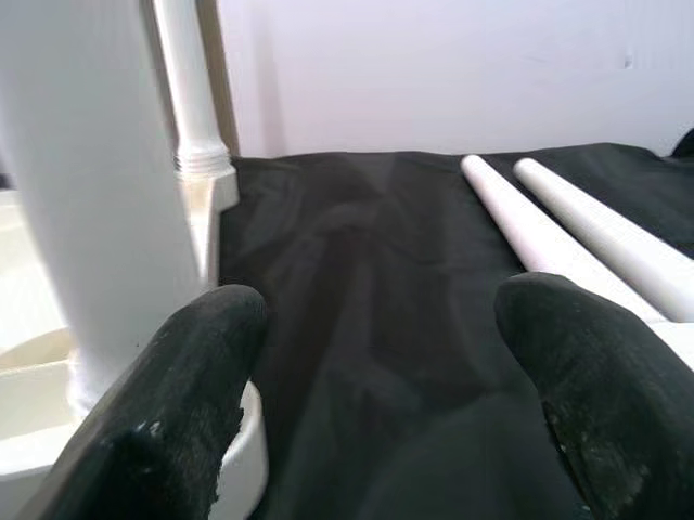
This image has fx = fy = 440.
Pixel (297, 490) and pixel (164, 388): distance?
A. 0.19 m
B. 0.14 m
Answer: B. 0.14 m
Compute the depth of pixel (69, 66) in camera coordinates.
A. 0.10 m
B. 0.19 m
Answer: A. 0.10 m
what depth is pixel (164, 388) at
A. 0.13 m
B. 0.03 m
C. 0.06 m
Answer: C. 0.06 m
Give me the difference in range between pixel (414, 411) and pixel (576, 377), the first being farther.
A. 0.22 m
B. 0.09 m
C. 0.14 m
Answer: C. 0.14 m
For the log: distance between pixel (69, 66) and pixel (414, 411)?
A. 0.13 m
B. 0.19 m
C. 0.09 m
D. 0.06 m
Answer: B. 0.19 m
Let me check the distance from pixel (152, 224) to pixel (576, 377).
A. 0.06 m
B. 0.44 m
C. 0.22 m
D. 0.11 m
Answer: D. 0.11 m
Say whether pixel (255, 138) sits closer to the lens than pixel (152, 224) does.
A. No
B. Yes
Answer: A. No
How far does pixel (297, 490) lie from the point of view of this shot?
A. 0.34 m
B. 0.18 m
Answer: B. 0.18 m
